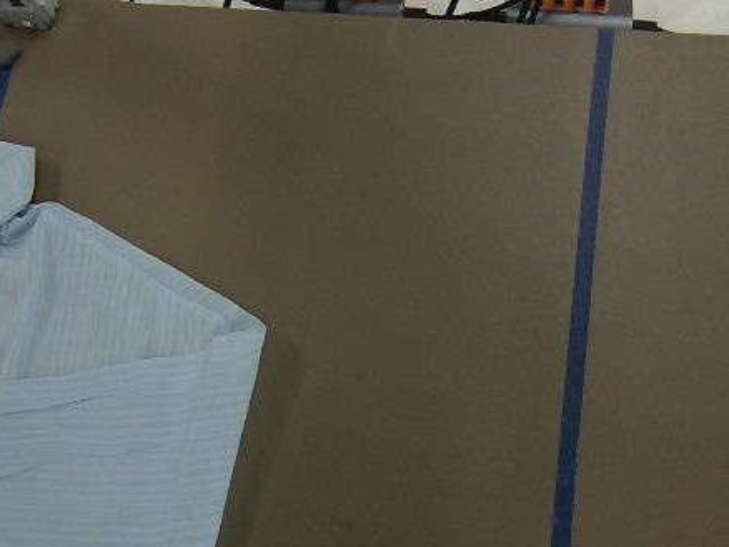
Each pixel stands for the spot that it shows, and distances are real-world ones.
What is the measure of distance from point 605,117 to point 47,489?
15.70 inches

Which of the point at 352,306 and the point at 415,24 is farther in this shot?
the point at 415,24

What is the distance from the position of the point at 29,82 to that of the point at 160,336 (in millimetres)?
214

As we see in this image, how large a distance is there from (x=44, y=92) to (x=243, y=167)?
157 mm

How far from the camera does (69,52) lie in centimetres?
53.6

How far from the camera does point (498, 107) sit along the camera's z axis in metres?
0.486

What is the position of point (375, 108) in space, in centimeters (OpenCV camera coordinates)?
(0.7, -10.6, 49.6)

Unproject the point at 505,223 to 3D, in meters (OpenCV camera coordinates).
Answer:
(0.084, -0.030, 0.461)

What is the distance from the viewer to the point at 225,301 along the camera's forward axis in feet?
1.527

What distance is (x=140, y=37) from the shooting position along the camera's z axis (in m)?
0.533

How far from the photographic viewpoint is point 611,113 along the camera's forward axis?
47.6 cm

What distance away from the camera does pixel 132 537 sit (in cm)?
42.3

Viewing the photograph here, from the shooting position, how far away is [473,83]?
494 mm

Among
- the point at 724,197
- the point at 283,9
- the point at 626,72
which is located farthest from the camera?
the point at 283,9

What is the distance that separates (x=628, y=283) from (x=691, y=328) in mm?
42

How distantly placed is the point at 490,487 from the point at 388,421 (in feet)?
0.216

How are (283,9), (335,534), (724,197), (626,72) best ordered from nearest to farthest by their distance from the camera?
(335,534) < (724,197) < (626,72) < (283,9)

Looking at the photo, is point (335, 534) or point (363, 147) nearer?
point (335, 534)

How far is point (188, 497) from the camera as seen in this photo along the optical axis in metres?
0.419

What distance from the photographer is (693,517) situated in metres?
0.398

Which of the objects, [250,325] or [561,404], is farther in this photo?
[250,325]

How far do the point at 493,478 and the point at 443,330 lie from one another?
0.286 feet

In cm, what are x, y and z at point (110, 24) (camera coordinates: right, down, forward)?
(-17.7, -17.4, 53.9)
